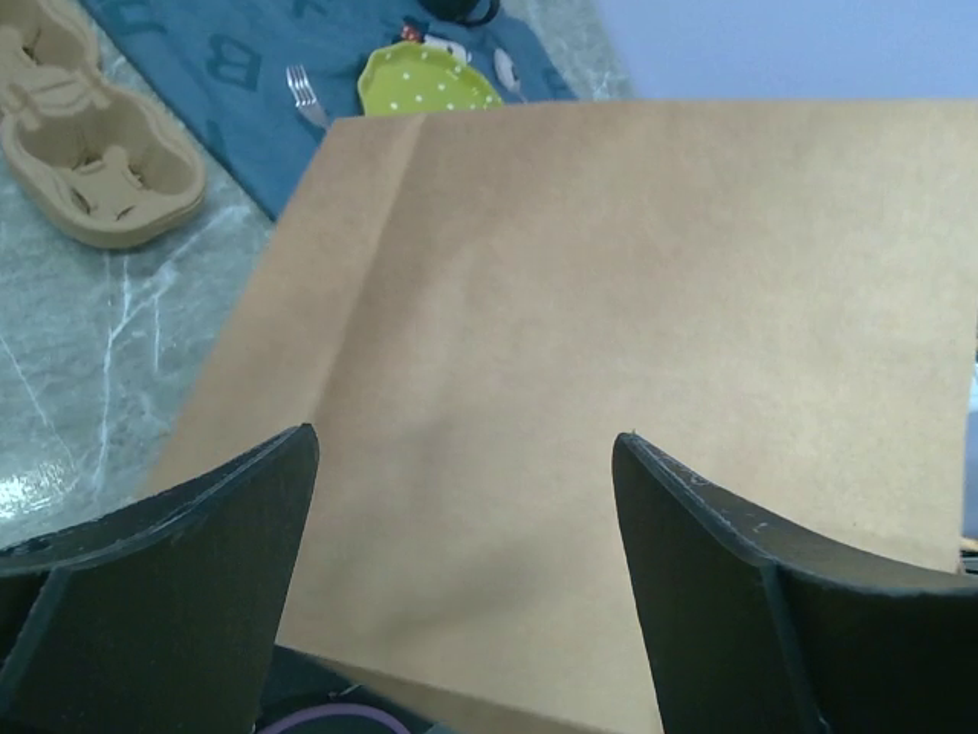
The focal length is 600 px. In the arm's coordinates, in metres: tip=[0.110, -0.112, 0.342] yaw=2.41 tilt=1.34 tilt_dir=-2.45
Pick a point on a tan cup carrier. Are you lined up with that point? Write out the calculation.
Tan cup carrier: at (100, 156)
Spot straight below the gripper: (216, 560)
Error right in the image ≈ -0.137 m
Error up in the image ≈ 0.269 m
Image right, in the arm's axes = (cos(yaw), sin(yaw)) = (cos(2.41), sin(2.41)) = (-0.744, 0.668)
Image up, in the arm's axes = (-sin(yaw), cos(yaw)) = (-0.668, -0.744)
Move = error right × image right + error up × image up = -0.137 × (-0.744, 0.668) + 0.269 × (-0.668, -0.744) = (-0.078, -0.292) m
New position = tip + move = (0.110, -0.112) + (-0.078, -0.292) = (0.032, -0.404) m
Length of the move = √((-0.078)² + (-0.292)²) = 0.302 m
Lined up (within 0.02 m)? 0.302 ≥ 0.02, so no
